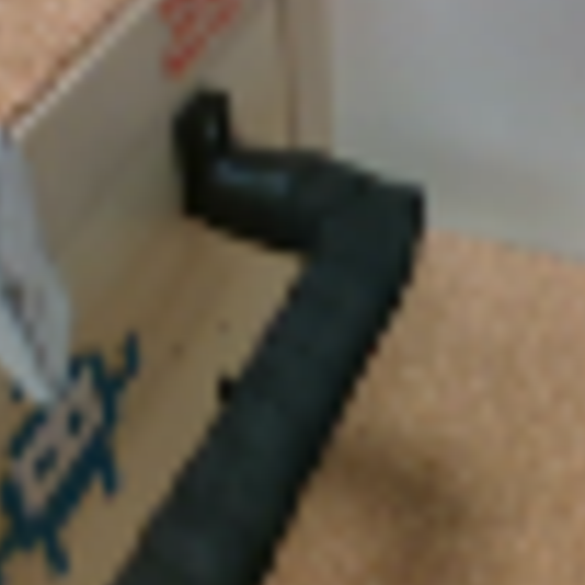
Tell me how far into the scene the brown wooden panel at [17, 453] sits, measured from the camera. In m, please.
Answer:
0.342
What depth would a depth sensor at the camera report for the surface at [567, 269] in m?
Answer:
0.565
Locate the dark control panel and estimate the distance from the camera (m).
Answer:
No dark control panel visible
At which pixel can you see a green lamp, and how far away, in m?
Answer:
Not visible
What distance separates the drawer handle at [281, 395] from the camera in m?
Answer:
0.320
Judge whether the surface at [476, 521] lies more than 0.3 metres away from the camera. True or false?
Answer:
True
